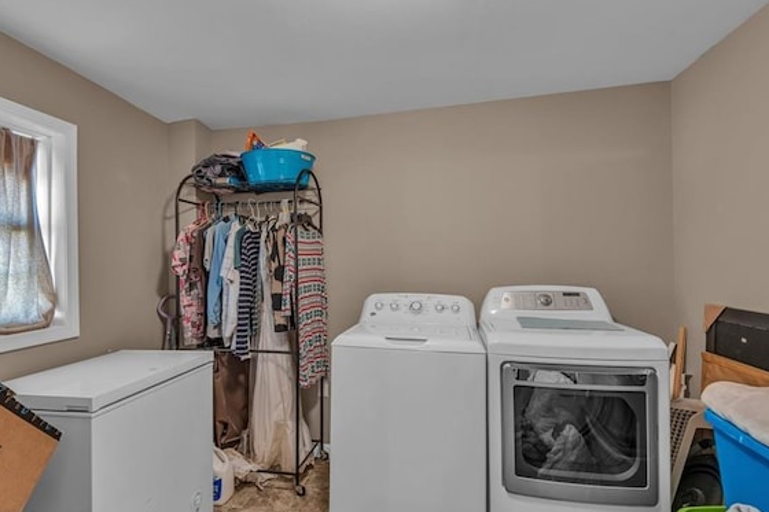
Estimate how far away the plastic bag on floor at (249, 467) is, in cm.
231.2
